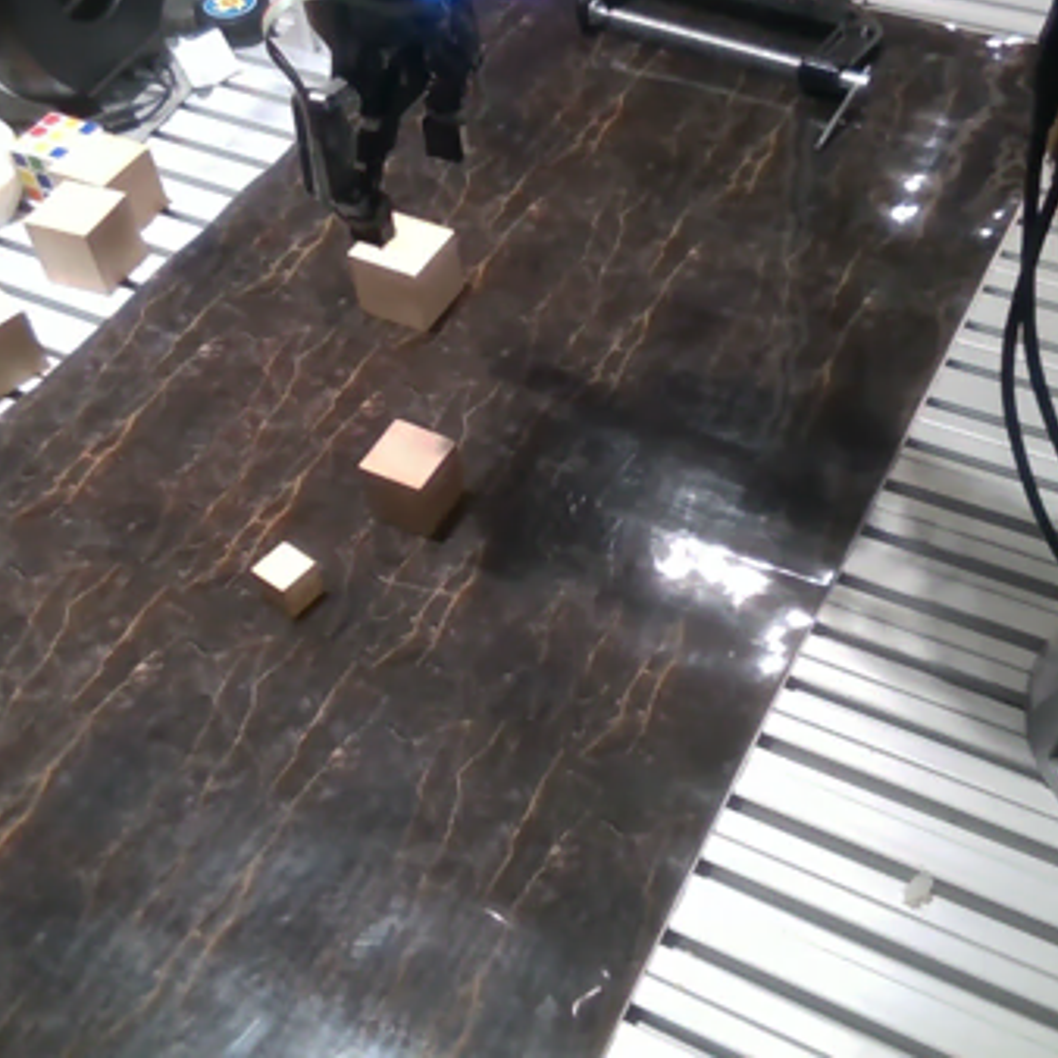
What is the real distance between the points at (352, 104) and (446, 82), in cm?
6.5
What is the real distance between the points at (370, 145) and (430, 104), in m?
0.09
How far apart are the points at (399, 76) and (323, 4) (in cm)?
5.6
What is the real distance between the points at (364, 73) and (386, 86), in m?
0.02
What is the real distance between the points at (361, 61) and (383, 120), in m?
0.03
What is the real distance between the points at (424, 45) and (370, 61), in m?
0.04
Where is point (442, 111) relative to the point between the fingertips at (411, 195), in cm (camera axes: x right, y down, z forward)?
1.9, -4.8, -0.3
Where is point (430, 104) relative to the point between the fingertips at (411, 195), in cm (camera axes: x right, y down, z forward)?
1.1, -5.2, -0.2
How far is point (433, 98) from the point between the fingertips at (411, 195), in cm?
5.7
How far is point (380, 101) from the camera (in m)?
0.76
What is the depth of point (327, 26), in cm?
72.2
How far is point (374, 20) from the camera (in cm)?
71.4
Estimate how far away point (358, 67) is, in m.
0.73
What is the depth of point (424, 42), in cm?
77.0
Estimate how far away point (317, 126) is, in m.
0.73
